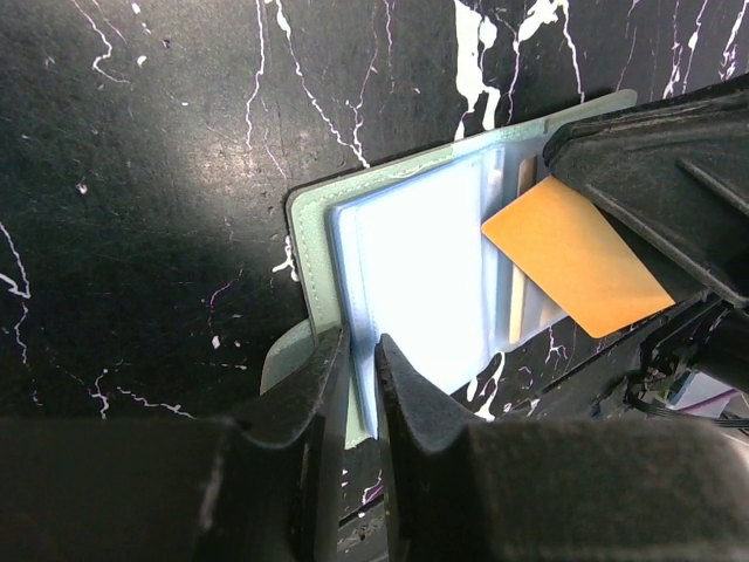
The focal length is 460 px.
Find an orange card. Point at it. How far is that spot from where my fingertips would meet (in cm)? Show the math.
Where the fingertips would meet: at (360, 342), depth ≈ 14.9 cm
Orange card: at (572, 273), depth ≈ 17.8 cm
Forward = object depth − fingertip depth = 17.8 − 14.9 = 2.9 cm
Right of the fingertips ≈ 8.2 cm
Down from the fingertips ≈ -2.3 cm
Distance = √(forward² + right² + down²) = √(2.9² + 8.2² + (-2.3)²) = 9.0 cm
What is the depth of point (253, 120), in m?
0.11
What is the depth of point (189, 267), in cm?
11.6
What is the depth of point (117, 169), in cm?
9.8
